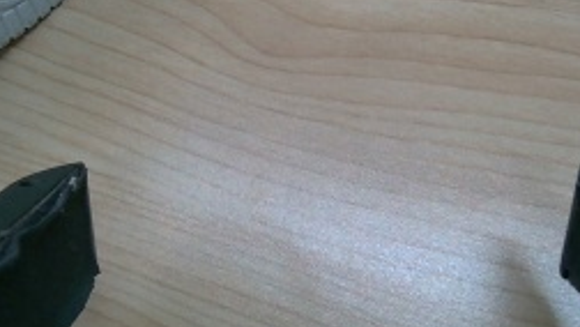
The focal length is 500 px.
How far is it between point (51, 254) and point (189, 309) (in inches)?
1.69

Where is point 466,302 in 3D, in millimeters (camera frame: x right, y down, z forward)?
(37, 29, 106)

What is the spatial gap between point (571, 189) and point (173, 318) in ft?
0.309

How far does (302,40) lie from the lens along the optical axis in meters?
0.140

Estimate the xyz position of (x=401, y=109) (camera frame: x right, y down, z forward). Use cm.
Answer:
(2.8, -1.4, 12.8)

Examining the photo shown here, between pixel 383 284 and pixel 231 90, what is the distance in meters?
0.063

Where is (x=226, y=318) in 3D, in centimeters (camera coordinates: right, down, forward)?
(-1.4, 3.3, 10.8)

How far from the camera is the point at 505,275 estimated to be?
108mm

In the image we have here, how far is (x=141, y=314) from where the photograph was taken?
0.357ft

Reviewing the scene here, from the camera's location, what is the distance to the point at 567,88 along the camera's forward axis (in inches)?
5.02

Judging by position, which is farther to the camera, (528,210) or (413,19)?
(413,19)

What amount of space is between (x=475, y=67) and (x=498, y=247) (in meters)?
0.049

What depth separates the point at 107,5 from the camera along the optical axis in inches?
5.92

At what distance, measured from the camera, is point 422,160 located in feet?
0.398

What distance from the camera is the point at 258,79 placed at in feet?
0.441

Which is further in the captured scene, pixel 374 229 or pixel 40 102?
pixel 40 102

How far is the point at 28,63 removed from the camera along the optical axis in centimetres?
14.2

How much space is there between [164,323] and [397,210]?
0.057m

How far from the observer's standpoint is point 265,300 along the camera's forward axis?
0.109 metres

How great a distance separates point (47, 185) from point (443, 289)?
0.263ft

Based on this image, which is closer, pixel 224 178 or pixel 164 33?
pixel 224 178
